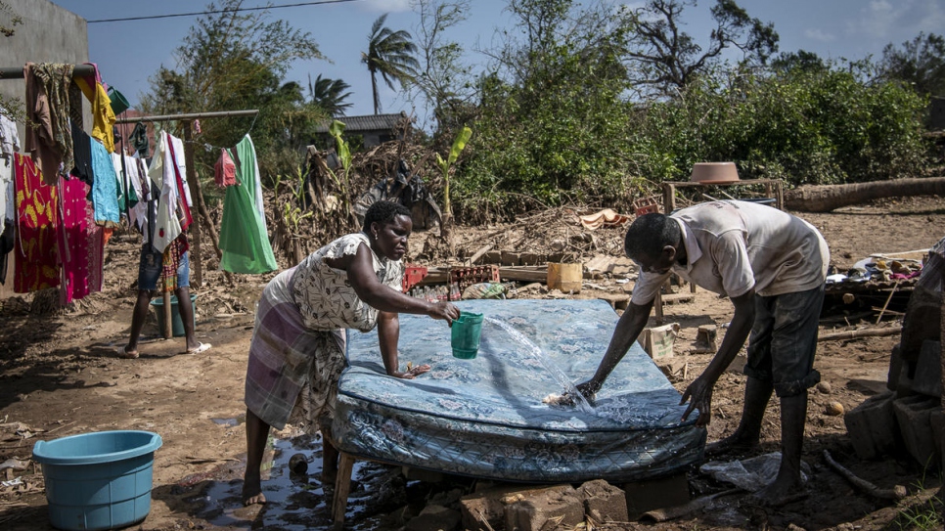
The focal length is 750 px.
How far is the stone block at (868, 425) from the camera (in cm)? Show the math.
Edge pixels: (869, 397), (887, 453)
Physical size ≈ 26.9 cm
Apparent size = √((887 − 869)² + (453 − 397)²) = 59 px
Depth = focal length × physical size / apparent size = 750 × 26.9 / 59 = 341.9 cm
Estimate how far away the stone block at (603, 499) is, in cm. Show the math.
Edge pixels: (578, 492), (624, 492)
Physical size ≈ 18.9 cm
Apparent size = 624 − 578 = 46 px
Depth = focal length × physical size / apparent size = 750 × 18.9 / 46 = 308.2 cm
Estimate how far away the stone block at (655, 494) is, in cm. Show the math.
Edge pixels: (626, 502), (688, 486)
Physical size ≈ 28.5 cm
Apparent size = √((688 − 626)² + (502 − 486)²) = 64 px
Depth = focal length × physical size / apparent size = 750 × 28.5 / 64 = 334.0 cm
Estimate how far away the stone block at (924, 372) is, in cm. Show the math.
Edge pixels: (926, 340), (926, 395)
Physical size ≈ 23.5 cm
Apparent size = 395 − 340 = 55 px
Depth = focal length × physical size / apparent size = 750 × 23.5 / 55 = 320.5 cm
